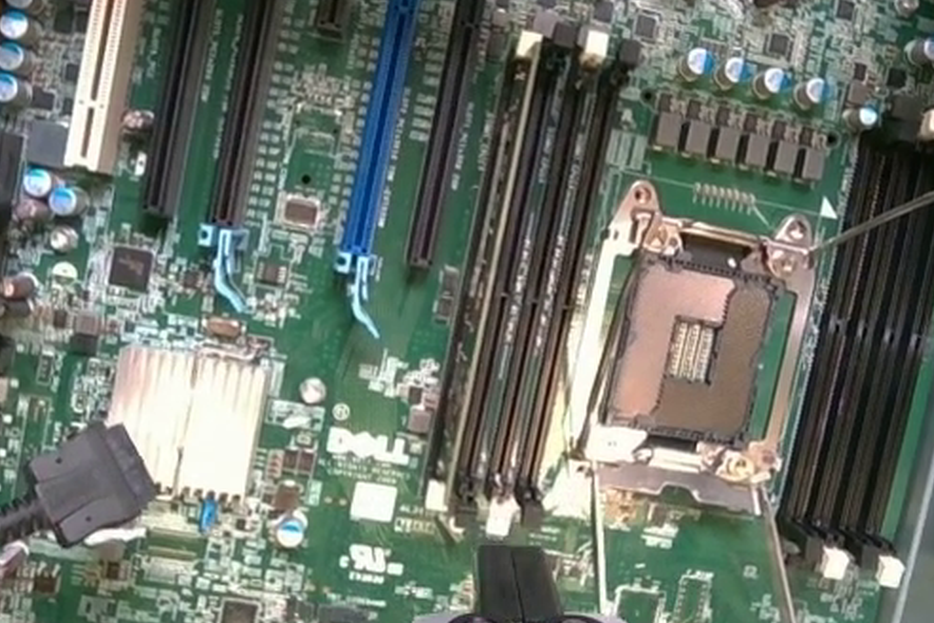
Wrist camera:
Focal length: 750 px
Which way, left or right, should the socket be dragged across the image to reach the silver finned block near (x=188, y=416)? Left.
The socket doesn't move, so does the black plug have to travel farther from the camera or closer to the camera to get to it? Farther.
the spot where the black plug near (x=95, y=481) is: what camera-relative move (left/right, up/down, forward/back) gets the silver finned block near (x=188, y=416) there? Left by 3 mm, down by 6 mm, back by 54 mm.
